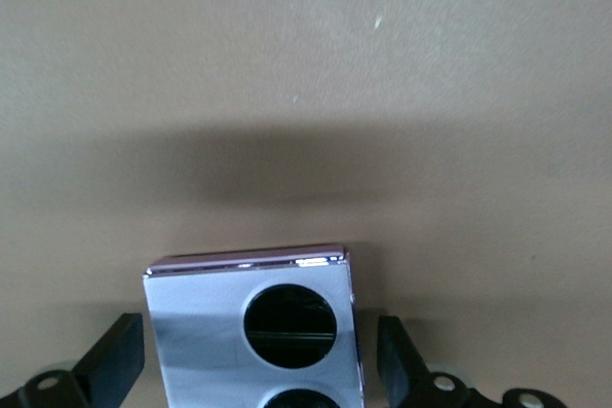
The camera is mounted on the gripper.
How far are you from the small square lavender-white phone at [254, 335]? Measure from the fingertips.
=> About 32 millimetres straight-line.
